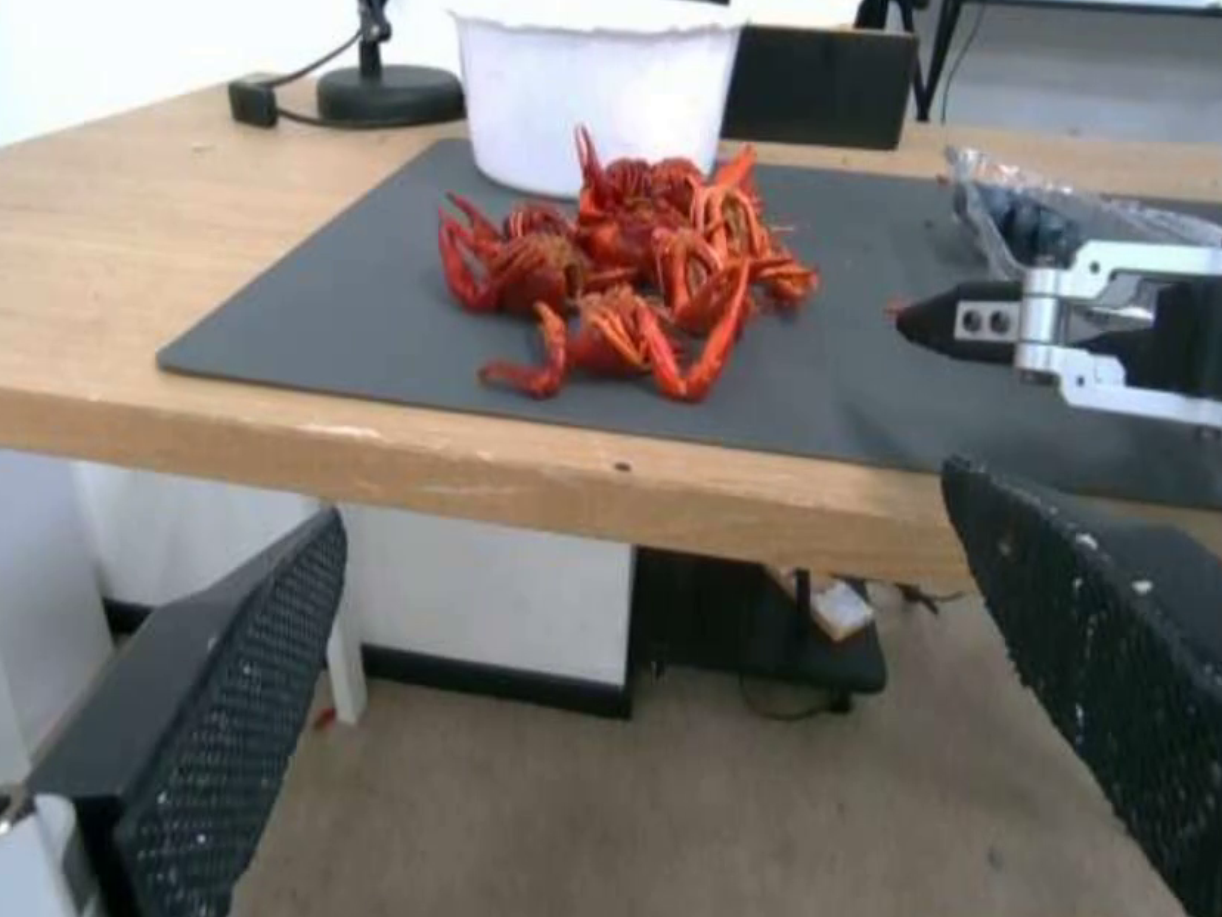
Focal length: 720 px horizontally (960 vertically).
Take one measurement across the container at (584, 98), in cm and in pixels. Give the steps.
Physical span ≈ 18.6 cm
Opposite edges: (467, 106), (726, 90)
Apparent span = √((726 - 467)² + (106 - 90)²) = 259 px
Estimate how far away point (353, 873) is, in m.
1.005
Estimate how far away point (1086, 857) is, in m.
1.043
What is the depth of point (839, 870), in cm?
102.3
